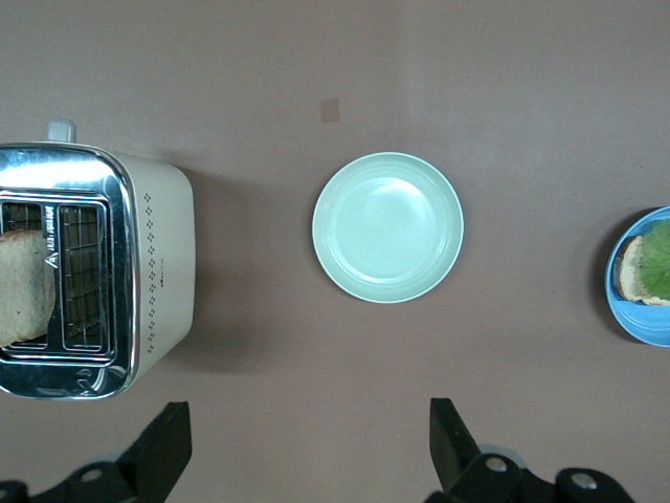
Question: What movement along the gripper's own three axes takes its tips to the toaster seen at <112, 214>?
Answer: left: 0.197 metres, then up: 0.082 metres, then forward: 0.213 metres

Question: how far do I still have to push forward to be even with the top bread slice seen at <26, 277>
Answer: about 0.211 metres

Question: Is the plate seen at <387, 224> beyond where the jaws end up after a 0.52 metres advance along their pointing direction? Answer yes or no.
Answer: no

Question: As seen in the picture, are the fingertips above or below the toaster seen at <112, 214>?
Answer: below

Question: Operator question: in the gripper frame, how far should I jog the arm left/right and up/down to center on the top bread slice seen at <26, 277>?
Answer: left: 0.279 metres, then up: 0.024 metres

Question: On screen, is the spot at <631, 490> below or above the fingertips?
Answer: below

